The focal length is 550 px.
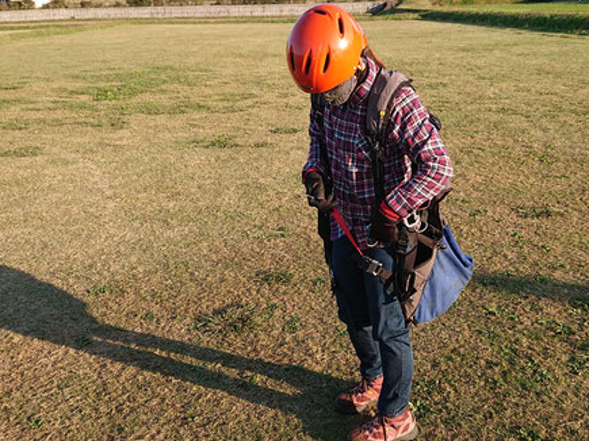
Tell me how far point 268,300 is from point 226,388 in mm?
1062

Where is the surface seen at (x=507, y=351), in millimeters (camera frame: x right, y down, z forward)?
(1387, 853, 3482)

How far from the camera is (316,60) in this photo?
2260 mm

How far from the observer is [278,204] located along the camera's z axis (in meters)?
6.45

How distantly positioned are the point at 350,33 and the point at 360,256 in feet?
3.22

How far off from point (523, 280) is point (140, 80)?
47.7 feet

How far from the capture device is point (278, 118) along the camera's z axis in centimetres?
1103

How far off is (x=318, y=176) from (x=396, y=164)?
1.36 feet

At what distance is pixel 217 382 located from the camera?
11.4 ft

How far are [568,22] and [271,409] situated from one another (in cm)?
3229

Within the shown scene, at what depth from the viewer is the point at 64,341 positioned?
4020 mm

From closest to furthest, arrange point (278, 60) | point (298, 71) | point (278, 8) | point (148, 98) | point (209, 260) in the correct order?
1. point (298, 71)
2. point (209, 260)
3. point (148, 98)
4. point (278, 60)
5. point (278, 8)

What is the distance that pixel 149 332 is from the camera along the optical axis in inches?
161

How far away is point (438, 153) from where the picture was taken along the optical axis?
2263 mm

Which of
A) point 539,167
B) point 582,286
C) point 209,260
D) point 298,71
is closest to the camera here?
point 298,71

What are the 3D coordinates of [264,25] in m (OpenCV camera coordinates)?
(-2.44, -16.45, 46.84)

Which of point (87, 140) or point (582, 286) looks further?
point (87, 140)

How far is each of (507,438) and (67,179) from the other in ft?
22.0

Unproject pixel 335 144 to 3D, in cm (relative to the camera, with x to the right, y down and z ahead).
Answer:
(19, -36, 257)

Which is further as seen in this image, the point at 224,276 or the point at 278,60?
the point at 278,60

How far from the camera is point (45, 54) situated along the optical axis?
25.4 m

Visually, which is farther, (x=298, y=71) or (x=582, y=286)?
(x=582, y=286)

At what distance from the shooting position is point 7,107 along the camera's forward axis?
13296 millimetres
